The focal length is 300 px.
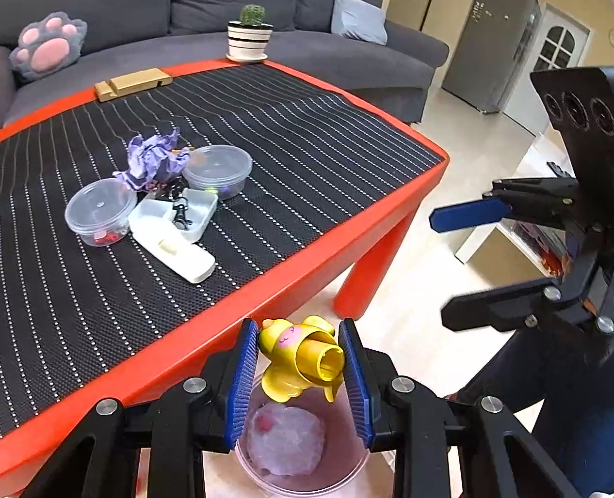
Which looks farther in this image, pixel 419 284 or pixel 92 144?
pixel 419 284

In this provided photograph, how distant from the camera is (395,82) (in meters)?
1.280

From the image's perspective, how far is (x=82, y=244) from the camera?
0.598ft

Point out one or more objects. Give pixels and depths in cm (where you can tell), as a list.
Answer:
- yellow duck toy [295, 354]: 9.7 cm
- clear pink bin [346, 471]
- crumpled clear plastic bag [285, 444]
- sofa [208, 1]
- red table [208, 340]: 16.2 cm

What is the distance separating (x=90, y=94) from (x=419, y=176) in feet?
1.759

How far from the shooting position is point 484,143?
1970 mm

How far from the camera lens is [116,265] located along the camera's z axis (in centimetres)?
17.9

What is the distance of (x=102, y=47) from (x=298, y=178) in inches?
42.95

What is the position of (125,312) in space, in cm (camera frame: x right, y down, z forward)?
(-11.3, 3.9, 15.9)

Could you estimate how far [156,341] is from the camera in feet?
0.502

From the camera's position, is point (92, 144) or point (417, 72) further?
point (417, 72)

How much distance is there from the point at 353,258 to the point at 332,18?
1.593m

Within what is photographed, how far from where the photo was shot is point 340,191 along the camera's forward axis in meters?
0.282

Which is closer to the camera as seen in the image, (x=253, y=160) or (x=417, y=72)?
(x=253, y=160)

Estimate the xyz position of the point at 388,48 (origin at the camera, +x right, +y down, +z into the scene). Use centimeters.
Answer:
(46.5, -113.1, 136.3)

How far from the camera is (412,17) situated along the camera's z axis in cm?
257.4

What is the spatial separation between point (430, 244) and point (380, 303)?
351 millimetres

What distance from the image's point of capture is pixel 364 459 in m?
0.343
